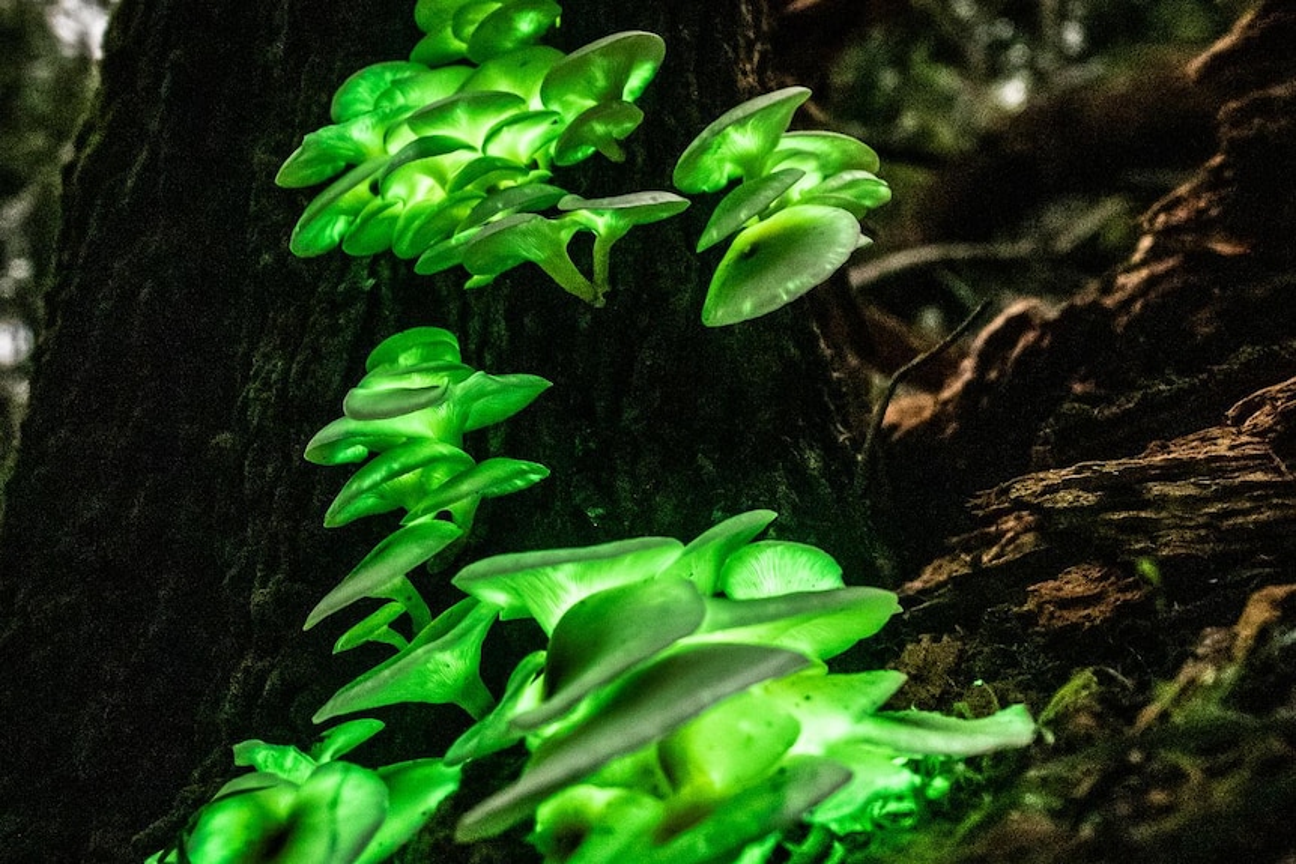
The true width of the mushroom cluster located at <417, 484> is 11.9 centimetres.
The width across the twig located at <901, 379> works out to 0.7 centimetres.
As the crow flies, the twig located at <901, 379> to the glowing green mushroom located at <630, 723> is 32.0 centimetres.
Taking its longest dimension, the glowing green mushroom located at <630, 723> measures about 13.8 centimetres.
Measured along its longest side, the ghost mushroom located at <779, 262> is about 8.9 centimetres.
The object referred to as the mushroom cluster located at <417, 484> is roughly 19.0 centimetres long.
